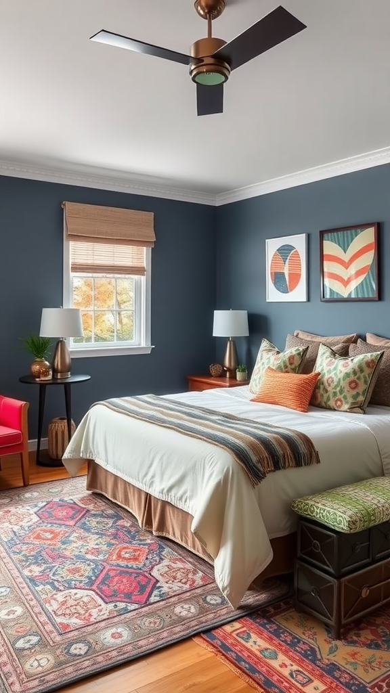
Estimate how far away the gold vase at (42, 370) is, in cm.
464.1
